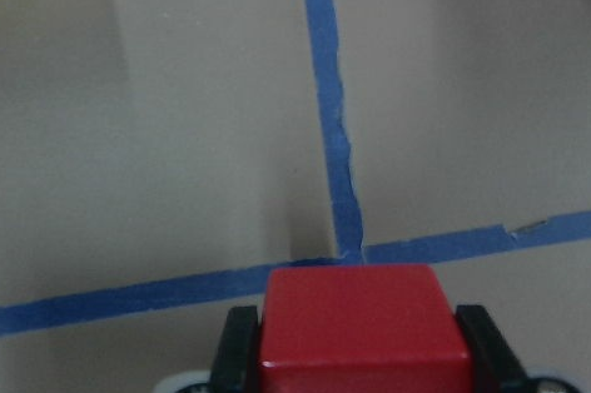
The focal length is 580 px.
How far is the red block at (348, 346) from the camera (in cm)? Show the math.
Actual span ≈ 4.7 cm
Edges: (262, 346), (465, 346)
Span in the image = 465 - 262 = 203 px
Depth = focal length × actual span / span in the image = 580 × 4.7 / 203 = 13.4 cm
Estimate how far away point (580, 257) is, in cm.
20.7
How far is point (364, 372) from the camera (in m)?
0.132
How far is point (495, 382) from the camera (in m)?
0.121
